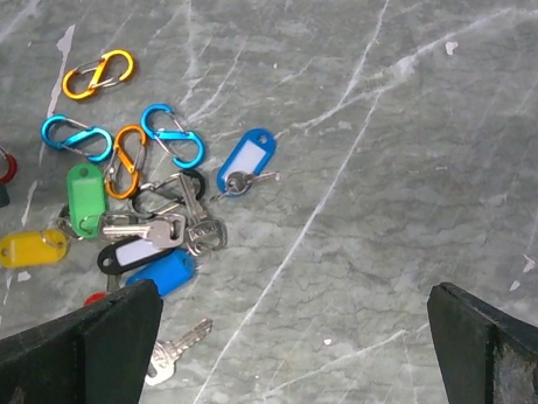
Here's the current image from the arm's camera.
Would nudging the camera rightward bring the yellow tag at x=28, y=249 closer to the middle of the view?
no
After the green tag at x=85, y=185 and the blue tag at x=170, y=272 trade places, the blue tag at x=170, y=272 ends up on which side of where it started in the image, left or right?
left
If sunlight bounced off a mirror at the blue tag at x=170, y=272 and landed on the yellow tag at x=28, y=249, which way in the frame would the reflected light travel, right or left?
left
Compared with the green tag at x=85, y=185, does the yellow tag at x=28, y=249 have more room between it and the photo's top edge?
yes
